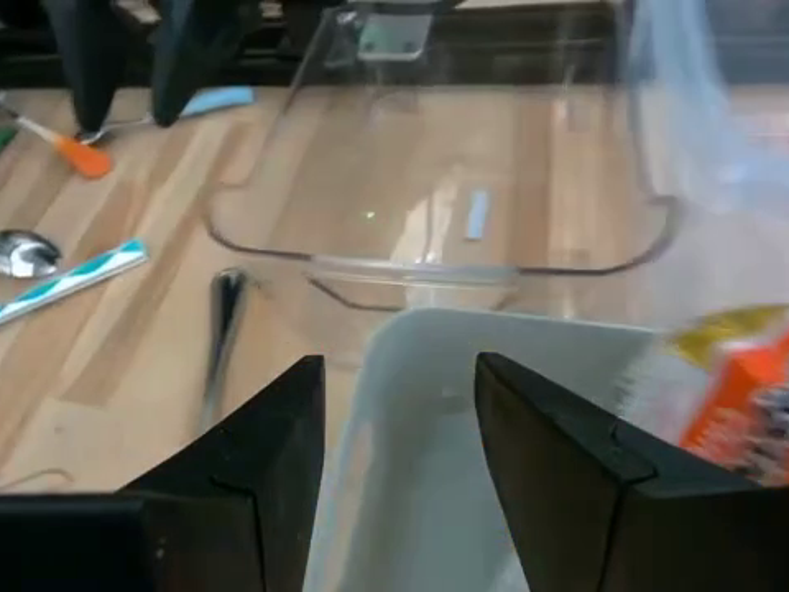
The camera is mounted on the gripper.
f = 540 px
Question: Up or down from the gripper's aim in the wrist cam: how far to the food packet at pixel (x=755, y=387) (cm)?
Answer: Down: 0.3 cm

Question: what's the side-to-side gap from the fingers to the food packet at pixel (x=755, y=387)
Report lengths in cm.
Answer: Right: 7.3 cm

